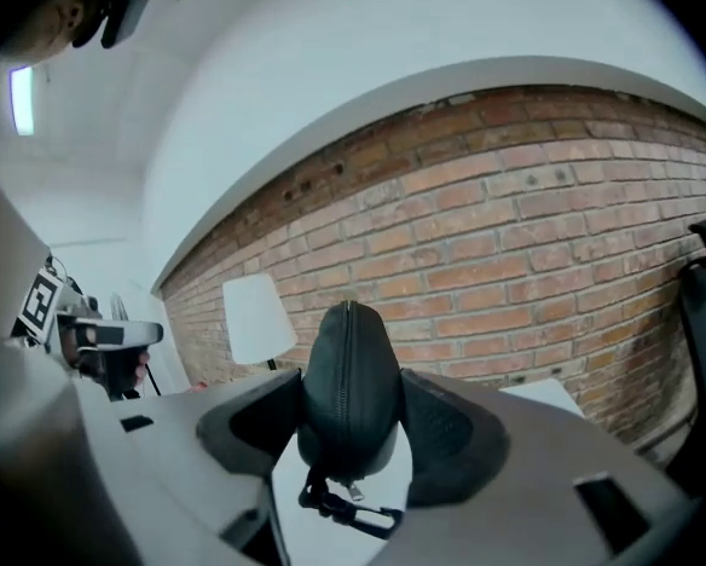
depth to point <341, 122> = 0.338 meters.
distance from camera to point <490, 255> = 0.344 meters.
point <276, 307> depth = 0.380 meters.
measured depth of point <208, 352> = 1.047 meters.
camera range to point <249, 243> = 0.658 meters.
